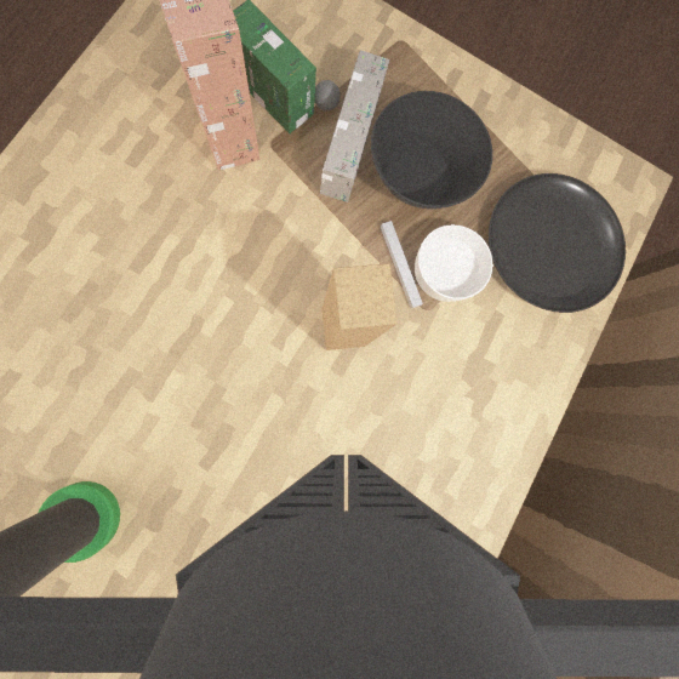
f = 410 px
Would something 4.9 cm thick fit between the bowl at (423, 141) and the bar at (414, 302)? No
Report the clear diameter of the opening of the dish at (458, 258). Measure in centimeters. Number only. 10.2
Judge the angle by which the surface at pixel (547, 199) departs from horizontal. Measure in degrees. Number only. 3
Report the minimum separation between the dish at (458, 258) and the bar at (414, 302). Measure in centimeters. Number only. 0.7
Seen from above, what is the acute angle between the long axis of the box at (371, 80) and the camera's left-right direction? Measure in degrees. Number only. 74
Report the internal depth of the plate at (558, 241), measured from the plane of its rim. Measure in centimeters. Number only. 1.6
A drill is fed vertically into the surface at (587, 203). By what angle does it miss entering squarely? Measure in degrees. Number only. 26
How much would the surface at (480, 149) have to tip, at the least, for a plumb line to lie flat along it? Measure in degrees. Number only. 23
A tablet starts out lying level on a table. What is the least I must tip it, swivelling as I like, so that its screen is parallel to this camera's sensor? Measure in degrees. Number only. 10
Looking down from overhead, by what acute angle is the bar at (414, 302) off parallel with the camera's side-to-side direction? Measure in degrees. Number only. 70
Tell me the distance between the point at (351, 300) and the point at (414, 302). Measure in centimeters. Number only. 21.4
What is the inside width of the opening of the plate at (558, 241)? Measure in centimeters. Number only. 20.9
